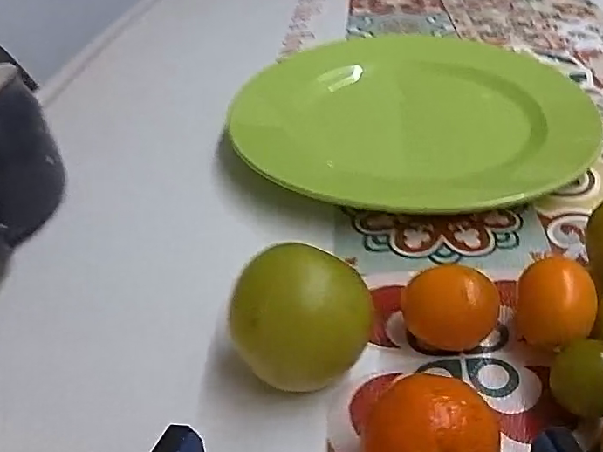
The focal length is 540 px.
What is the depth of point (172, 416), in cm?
18.1
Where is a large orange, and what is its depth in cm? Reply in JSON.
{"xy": [431, 441], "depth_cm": 13.6}
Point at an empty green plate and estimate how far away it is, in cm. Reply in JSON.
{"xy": [417, 119], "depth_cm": 30.7}
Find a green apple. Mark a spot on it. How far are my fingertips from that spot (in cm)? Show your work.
Where the fingertips would meet: pixel (365, 433), depth ≈ 13.1 cm
Green apple: pixel (301, 316), depth ≈ 16.0 cm
Ahead = object depth − fingertip depth = 16.0 − 13.1 = 2.9 cm
Right of the fingertips ≈ -1.9 cm
Down from the fingertips ≈ -2.8 cm
Straight-line distance = √(ahead² + right² + down²) = √(2.9² + (-1.9)² + (-2.8)²) = 4.5 cm
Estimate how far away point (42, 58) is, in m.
1.019
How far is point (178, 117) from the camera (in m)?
0.340
